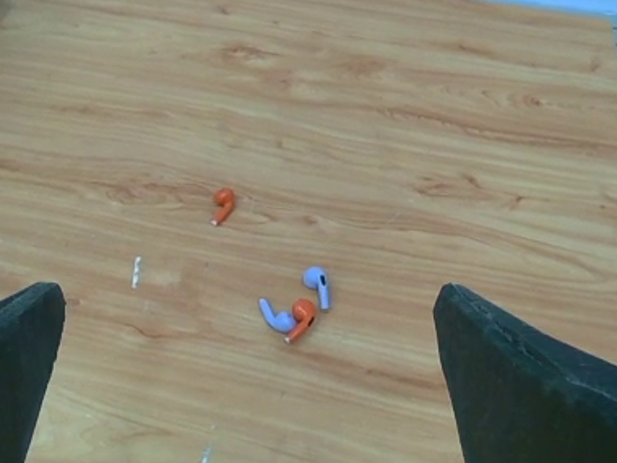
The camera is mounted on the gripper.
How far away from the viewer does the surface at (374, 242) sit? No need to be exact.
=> roughly 48 centimetres
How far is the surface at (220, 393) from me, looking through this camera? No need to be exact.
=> roughly 40 centimetres
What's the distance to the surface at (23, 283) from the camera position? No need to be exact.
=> roughly 44 centimetres
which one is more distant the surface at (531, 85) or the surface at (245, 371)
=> the surface at (531, 85)
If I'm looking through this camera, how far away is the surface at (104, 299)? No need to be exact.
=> roughly 44 centimetres
